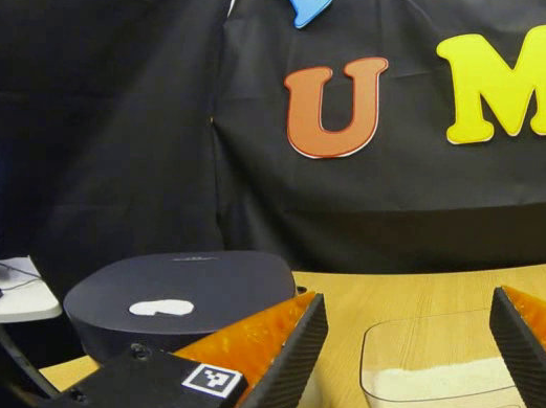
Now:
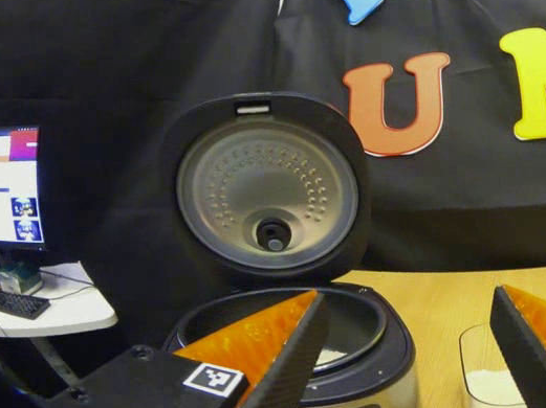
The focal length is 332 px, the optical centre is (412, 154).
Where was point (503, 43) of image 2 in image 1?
[440, 49]
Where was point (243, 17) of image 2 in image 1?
[194, 17]
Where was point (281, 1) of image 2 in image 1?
[232, 2]
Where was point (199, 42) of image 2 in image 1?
[150, 40]
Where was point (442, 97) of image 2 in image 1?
[378, 101]
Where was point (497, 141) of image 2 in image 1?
[429, 145]
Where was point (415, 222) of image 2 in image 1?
[348, 224]
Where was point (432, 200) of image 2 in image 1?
[364, 202]
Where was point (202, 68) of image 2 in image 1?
[151, 67]
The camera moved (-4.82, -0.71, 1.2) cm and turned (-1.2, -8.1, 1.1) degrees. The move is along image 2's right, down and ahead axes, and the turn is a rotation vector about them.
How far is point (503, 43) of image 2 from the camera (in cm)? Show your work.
In image 1: (440, 49)
Lens distortion: too large to triangulate
Depth ≈ 72.0 cm
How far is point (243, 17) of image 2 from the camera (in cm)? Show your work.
In image 1: (194, 17)
Lens distortion: too large to triangulate
Depth ≈ 91.8 cm
